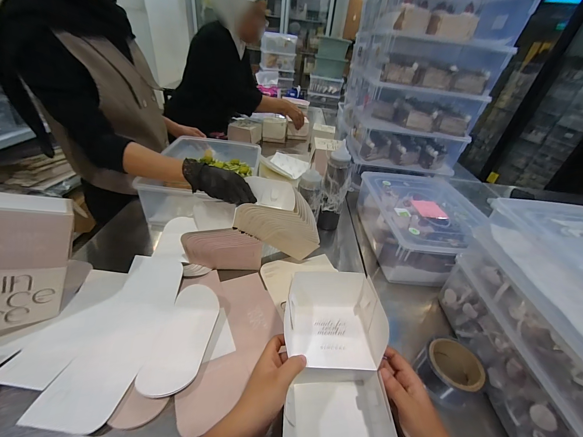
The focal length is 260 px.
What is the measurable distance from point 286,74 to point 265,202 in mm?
2078

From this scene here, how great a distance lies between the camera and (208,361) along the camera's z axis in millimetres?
423

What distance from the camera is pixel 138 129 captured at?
2.346 feet

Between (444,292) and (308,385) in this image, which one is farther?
(444,292)

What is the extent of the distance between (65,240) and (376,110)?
0.891 m

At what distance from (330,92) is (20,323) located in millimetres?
2286

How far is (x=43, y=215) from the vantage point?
1.265ft

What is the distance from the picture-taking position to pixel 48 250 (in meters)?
0.402

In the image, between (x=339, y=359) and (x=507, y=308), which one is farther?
(x=507, y=308)

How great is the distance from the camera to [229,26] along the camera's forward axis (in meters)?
1.150

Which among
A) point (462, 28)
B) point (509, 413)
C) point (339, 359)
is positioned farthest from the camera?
point (462, 28)

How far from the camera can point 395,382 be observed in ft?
1.097

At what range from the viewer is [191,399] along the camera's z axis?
37.7cm

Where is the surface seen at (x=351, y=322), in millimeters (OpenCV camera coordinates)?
(95, 163, 404)

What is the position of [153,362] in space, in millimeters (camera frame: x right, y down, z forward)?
(-218, 228, 406)

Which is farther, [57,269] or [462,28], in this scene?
[462,28]

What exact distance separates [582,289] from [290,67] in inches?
94.91

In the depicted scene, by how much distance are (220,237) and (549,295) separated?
555 mm

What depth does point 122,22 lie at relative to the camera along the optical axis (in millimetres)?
666

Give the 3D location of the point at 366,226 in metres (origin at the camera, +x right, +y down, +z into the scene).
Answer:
(0.225, 0.023, 0.772)

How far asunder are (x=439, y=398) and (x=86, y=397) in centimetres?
54.1

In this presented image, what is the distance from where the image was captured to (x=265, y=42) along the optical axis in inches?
86.20

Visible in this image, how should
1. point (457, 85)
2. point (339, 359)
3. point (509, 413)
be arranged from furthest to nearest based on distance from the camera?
point (457, 85), point (509, 413), point (339, 359)
